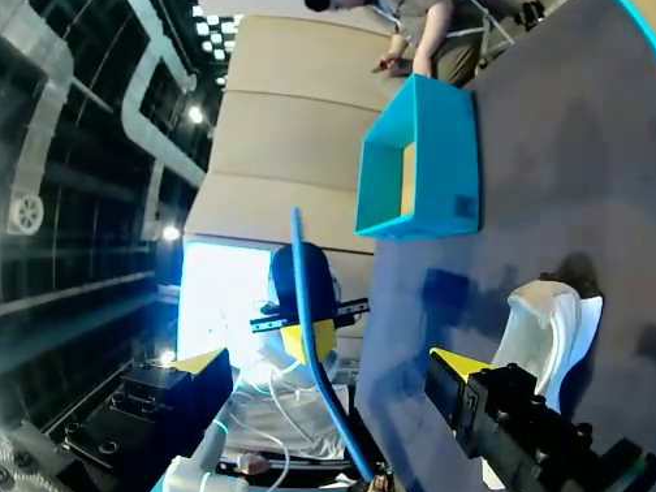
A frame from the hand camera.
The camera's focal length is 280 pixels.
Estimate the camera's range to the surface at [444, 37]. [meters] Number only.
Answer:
0.81
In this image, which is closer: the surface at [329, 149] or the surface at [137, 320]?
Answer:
surface at [329, 149]
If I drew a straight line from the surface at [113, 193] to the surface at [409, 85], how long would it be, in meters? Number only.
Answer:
5.24
